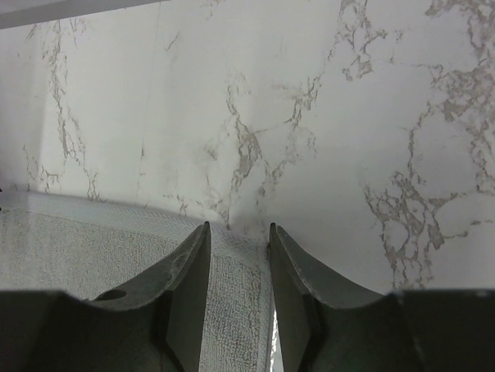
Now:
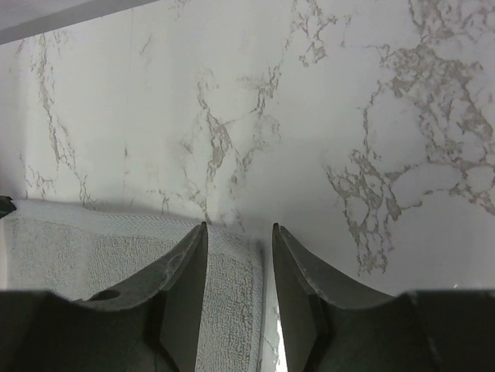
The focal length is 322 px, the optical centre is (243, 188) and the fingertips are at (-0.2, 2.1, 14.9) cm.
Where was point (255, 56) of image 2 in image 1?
[293, 64]
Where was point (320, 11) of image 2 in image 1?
[368, 24]
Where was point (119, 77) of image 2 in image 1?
[140, 73]
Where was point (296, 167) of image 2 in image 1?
[331, 184]
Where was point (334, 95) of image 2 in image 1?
[379, 113]
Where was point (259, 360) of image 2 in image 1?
[266, 369]
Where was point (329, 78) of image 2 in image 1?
[373, 94]
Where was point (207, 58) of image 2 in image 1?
[240, 62]
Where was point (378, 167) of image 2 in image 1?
[421, 192]
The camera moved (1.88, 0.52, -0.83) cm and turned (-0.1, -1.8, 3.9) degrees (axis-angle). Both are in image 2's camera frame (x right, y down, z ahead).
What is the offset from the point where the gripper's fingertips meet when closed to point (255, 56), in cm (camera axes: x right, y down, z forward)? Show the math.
Match in image 1: (293, 64)
Lens distortion: small
With the camera's turn undone = (293, 64) rotated by (0.1, 1.8, -3.9) degrees = (295, 59)
Shift in x = 295 - 255 = 40 px
Pixels from centre = 295 - 243 = 52 px
Depth = (focal length * move right - pixels from centre * move ahead) / shift = (322 * 1.88 - 52 * (-0.83)) / 40 = (605.36 - (-43.16)) / 40 = 648.52 / 40 = 16.2 cm
Right of the camera = (x - centre x) * depth / focal length = (255 - 243) * 16.2 / 322 = 0.6 cm
Down from the camera = (y - centre y) * depth / focal length = (56 - 188) * 16.2 / 322 = -6.6 cm
From the fingertips = (right, down, depth) - fingertips = (0.6, -6.6, 16.2) - (-0.2, 2.1, 14.9) = (0.8, -8.7, 1.3) cm
Would closing now pinch that exact spot? no
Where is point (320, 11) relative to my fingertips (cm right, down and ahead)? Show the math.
Match in image 1: (368, 24)
Lens distortion: small
With the camera's turn undone = (368, 24) rotated by (0.1, 1.8, -3.9) degrees = (368, 13)
Shift in x = 368 - 320 = 48 px
Pixels from centre = 368 - 243 = 125 px
Depth = (focal length * move right - pixels from centre * move ahead) / shift = (322 * 1.88 - 125 * (-0.83)) / 48 = (605.36 - (-103.75)) / 48 = 709.11 / 48 = 14.8 cm
Right of the camera = (x - centre x) * depth / focal length = (320 - 243) * 14.8 / 322 = 3.5 cm
Down from the camera = (y - centre y) * depth / focal length = (11 - 188) * 14.8 / 322 = -8.1 cm
From the fingertips = (right, down, depth) - fingertips = (3.5, -8.1, 14.8) - (-0.2, 2.1, 14.9) = (3.7, -10.2, -0.1) cm
Would closing now pinch that exact spot? no
